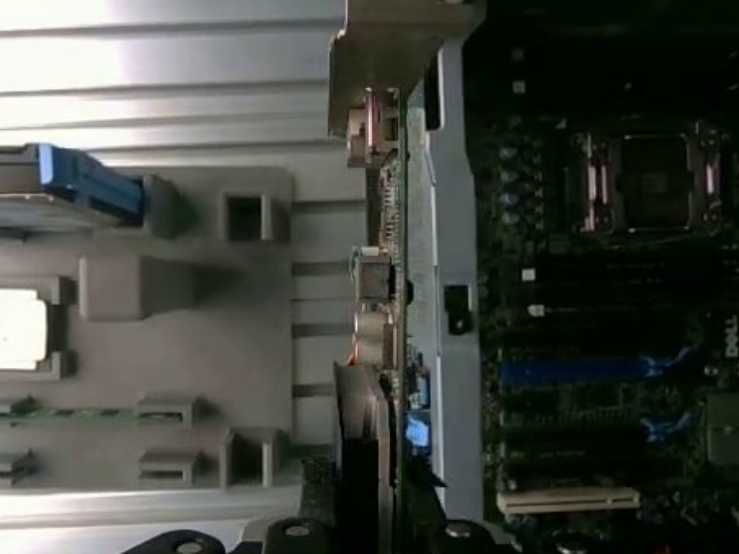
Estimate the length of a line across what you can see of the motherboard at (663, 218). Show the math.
True size ≈ 30.8 cm
Endpoints: (663, 38), (663, 525)
Apparent size = 525 - 38 = 487 px
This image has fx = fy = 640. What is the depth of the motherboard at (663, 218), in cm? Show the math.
Depth = focal length * true size / apparent size = 640 * 30.8 / 487 = 40.5 cm
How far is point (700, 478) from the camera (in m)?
0.408
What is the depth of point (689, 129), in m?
0.401
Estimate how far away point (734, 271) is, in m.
0.402
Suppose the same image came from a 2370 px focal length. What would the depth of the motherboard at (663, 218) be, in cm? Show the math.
Depth = focal length * true size / apparent size = 2370 * 30.8 / 487 = 149.9 cm
